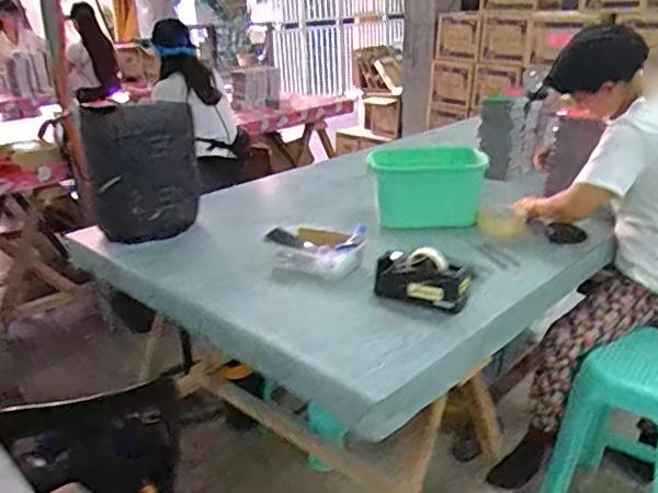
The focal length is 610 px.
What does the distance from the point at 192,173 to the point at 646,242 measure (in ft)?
4.321

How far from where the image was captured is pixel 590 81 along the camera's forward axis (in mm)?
1516

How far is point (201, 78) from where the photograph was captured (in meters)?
2.805

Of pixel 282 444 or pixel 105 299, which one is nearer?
pixel 282 444

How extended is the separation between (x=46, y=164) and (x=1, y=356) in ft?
2.487

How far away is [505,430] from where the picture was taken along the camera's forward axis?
2.086 m

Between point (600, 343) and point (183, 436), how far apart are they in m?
1.353

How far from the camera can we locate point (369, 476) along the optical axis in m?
1.867

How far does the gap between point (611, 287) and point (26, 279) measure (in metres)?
2.296

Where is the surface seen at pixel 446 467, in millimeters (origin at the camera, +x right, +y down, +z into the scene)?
(388, 728, 2021)

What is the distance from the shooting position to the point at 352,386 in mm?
1077

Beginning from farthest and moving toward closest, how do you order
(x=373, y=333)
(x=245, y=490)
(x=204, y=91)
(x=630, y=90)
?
(x=204, y=91) → (x=245, y=490) → (x=630, y=90) → (x=373, y=333)

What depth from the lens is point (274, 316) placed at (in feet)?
4.493

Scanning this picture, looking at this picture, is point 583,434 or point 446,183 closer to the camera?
point 583,434

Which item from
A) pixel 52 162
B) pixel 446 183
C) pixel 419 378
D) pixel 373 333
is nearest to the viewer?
pixel 419 378

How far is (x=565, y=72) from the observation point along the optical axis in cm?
150.8

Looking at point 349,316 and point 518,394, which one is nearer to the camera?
point 349,316

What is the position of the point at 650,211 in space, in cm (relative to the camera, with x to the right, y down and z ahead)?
(84.3, -9.0, 160.6)

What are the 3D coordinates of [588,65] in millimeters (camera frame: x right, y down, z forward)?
(635, -444, 1502)

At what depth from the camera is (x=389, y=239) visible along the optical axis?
1.706 m

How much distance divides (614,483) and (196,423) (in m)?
1.334

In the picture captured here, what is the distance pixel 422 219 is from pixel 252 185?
1.933ft

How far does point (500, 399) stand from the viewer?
2.328 metres
